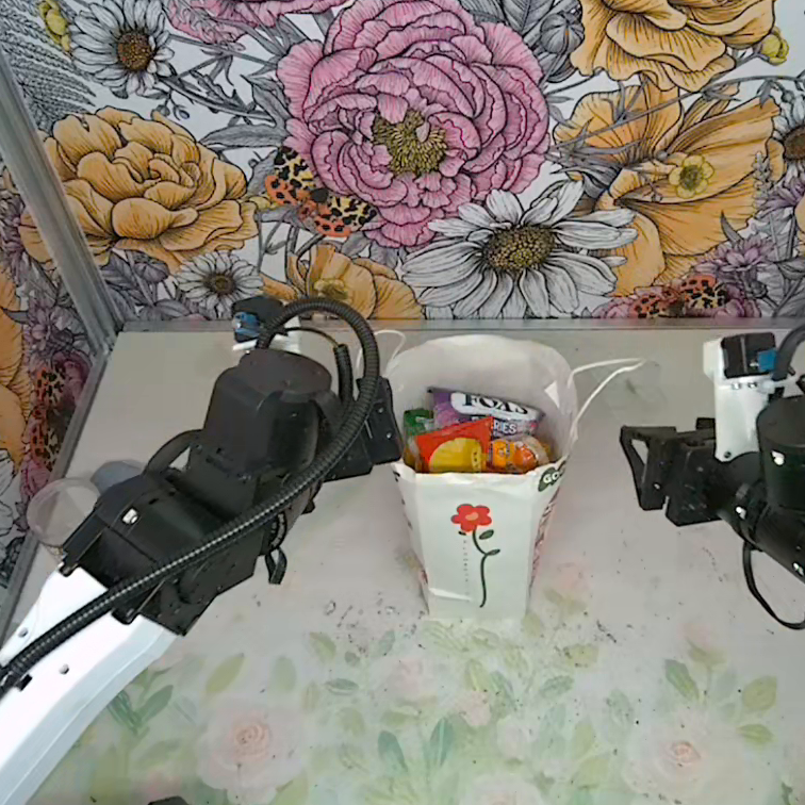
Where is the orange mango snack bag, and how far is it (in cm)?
(506, 455), 82.6 cm
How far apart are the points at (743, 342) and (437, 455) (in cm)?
35.7
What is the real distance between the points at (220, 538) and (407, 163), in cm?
73.7
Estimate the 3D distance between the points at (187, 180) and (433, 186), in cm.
32.5
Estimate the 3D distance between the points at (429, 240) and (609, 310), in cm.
31.3
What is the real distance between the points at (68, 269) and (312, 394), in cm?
82.7
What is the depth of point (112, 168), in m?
1.052
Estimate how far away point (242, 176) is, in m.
1.065
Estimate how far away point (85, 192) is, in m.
1.077
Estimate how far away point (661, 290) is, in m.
1.238
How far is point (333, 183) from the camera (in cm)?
107.4
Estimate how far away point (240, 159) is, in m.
1.043
